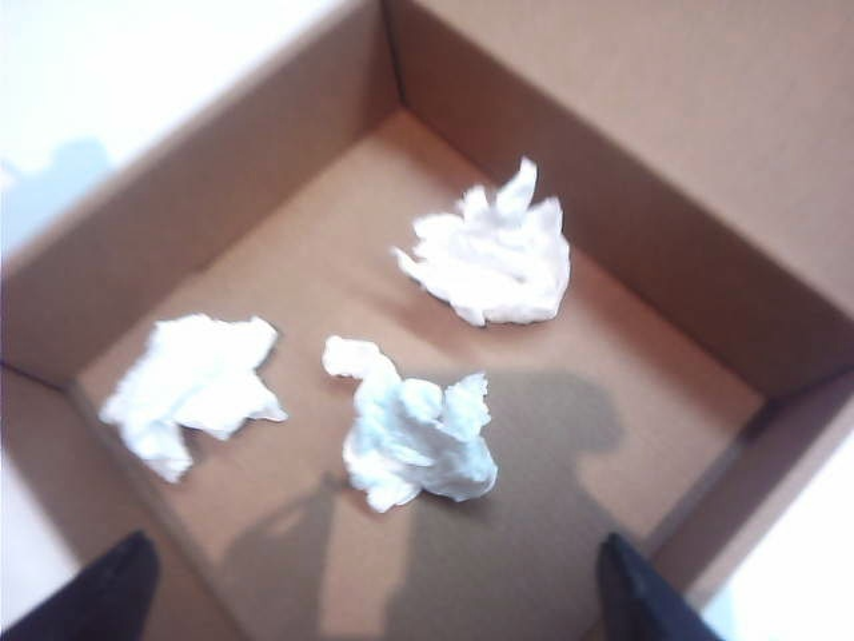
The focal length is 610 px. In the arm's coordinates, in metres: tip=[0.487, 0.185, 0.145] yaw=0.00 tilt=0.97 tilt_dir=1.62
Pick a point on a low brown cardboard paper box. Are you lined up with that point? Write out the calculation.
Low brown cardboard paper box: at (669, 413)
Going straight down, the gripper lands at: (431, 573)
Error right in the image ≈ 0.082 m
Error up in the image ≈ 0.053 m
Image right, in the arm's axes = (cos(yaw), sin(yaw)) = (cos(0.00), sin(0.00)) = (1.000, 0.000)
Image up, in the arm's axes = (-sin(yaw), cos(yaw)) = (0.000, 1.000)
Move = error right × image right + error up × image up = 0.082 × (1.000, 0.000) + 0.053 × (0.000, 1.000) = (0.082, 0.053) m
New position = tip + move = (0.487, 0.185) + (0.082, 0.053) = (0.569, 0.238) m
Distance to move = √(0.082² + 0.053²) = 0.098 m
Lined up (within 0.02 m)? 0.098 ≥ 0.02, so no
